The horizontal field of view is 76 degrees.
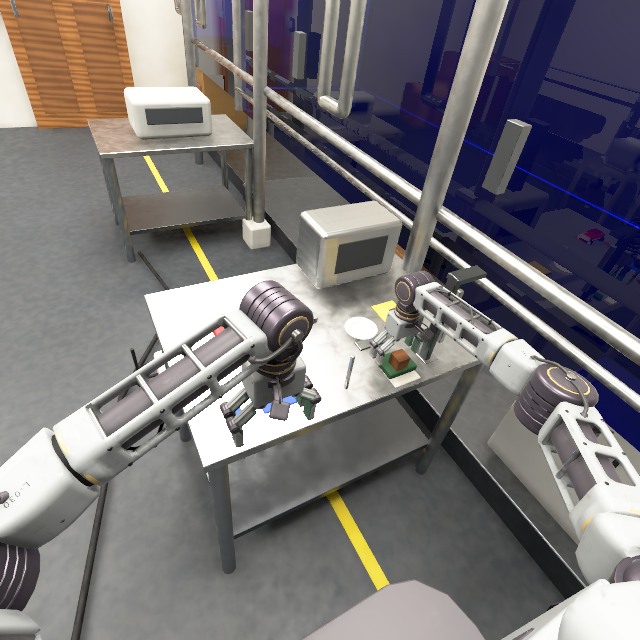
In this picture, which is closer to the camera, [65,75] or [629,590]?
[629,590]

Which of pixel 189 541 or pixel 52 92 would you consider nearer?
pixel 189 541

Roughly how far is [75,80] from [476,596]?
17.345 ft

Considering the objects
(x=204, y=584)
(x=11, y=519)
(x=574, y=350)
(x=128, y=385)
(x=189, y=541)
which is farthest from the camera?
(x=189, y=541)

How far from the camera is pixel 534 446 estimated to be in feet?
5.119

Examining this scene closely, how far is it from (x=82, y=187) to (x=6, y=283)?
1330mm

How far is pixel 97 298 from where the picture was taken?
2419 mm

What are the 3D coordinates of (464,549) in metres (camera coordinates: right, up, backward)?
(0.555, -0.881, -1.578)

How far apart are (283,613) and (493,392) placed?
4.327 feet

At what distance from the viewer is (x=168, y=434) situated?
467 millimetres

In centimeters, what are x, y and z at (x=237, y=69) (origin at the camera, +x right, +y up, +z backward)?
(-53.4, 162.2, -266.1)

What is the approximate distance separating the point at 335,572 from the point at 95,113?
4934 mm

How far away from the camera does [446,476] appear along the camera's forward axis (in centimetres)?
180.0

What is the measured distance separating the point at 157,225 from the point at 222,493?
83.91 inches

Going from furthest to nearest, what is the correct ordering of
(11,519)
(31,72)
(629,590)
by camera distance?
(31,72) > (11,519) > (629,590)

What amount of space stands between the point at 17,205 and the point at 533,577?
153.61 inches

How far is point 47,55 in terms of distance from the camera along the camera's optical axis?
3.922m

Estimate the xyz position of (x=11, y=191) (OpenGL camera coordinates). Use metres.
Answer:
(-2.435, 1.014, -3.244)

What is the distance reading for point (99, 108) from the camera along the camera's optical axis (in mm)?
4378

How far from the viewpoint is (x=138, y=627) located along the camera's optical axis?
1296mm

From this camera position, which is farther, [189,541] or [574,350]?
[189,541]

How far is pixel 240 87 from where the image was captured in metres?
2.966

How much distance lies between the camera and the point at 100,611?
1316 millimetres
